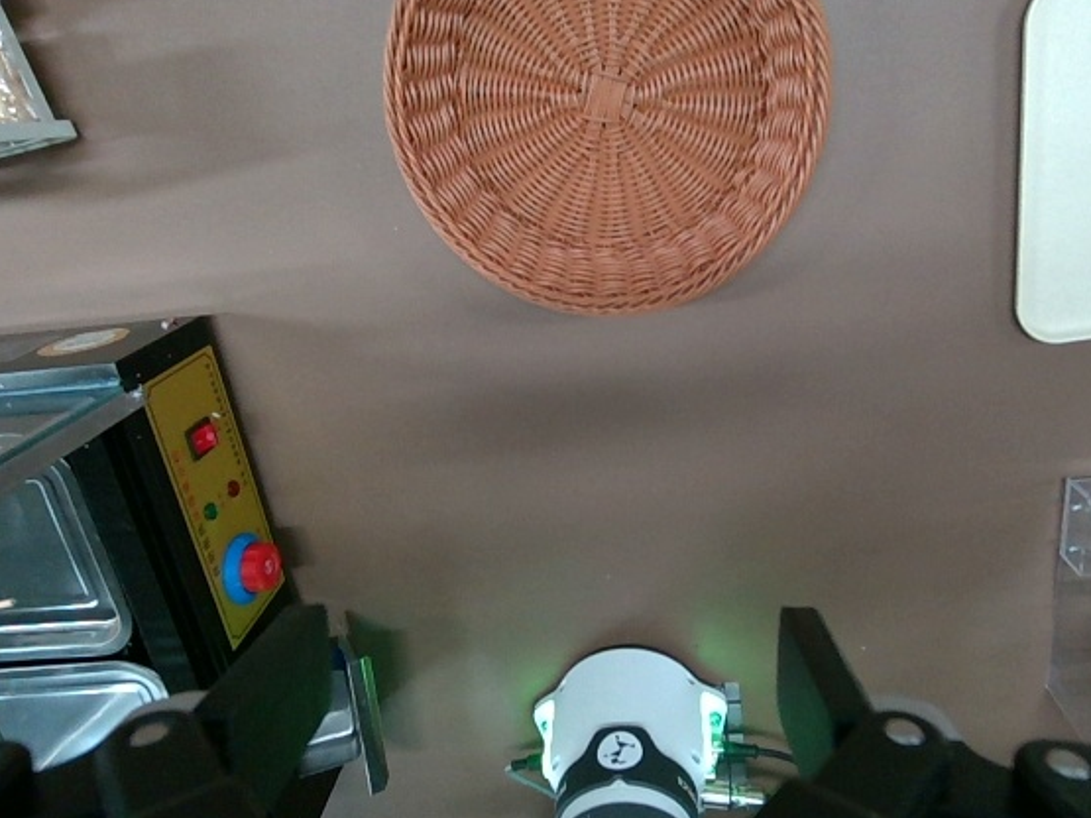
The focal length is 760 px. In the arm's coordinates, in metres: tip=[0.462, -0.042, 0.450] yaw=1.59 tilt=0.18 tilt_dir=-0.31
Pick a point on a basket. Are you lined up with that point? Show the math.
Basket: pixel (606, 99)
Where the gripper would land: (630, 252)
Error right in the image ≈ -0.017 m
Error up in the image ≈ 0.108 m
Image right, in the arm's axes = (cos(yaw), sin(yaw)) = (cos(1.59), sin(1.59)) = (-0.019, 1.000)
Image up, in the arm's axes = (-sin(yaw), cos(yaw)) = (-1.000, -0.019)
Move = error right × image right + error up × image up = -0.017 × (-0.019, 1.000) + 0.108 × (-1.000, -0.019) = (-0.108, -0.019) m
Target = tip + move = (0.462, -0.042) + (-0.108, -0.019) = (0.354, -0.061) m
Length of the move = √((-0.108)² + (-0.019)²) = 0.110 m
Lined up (within 0.02 m)? 0.110 ≥ 0.02, so no
